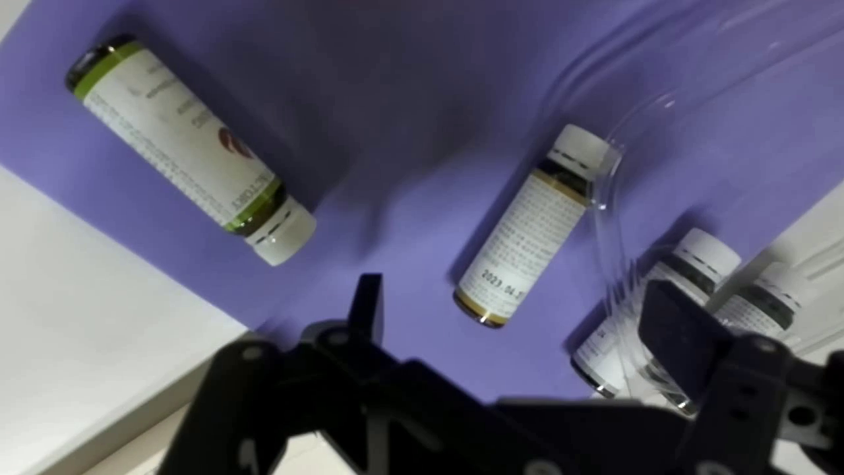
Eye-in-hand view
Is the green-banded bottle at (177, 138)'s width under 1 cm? no
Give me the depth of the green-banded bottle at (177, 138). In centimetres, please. The depth is 14.0 cm.
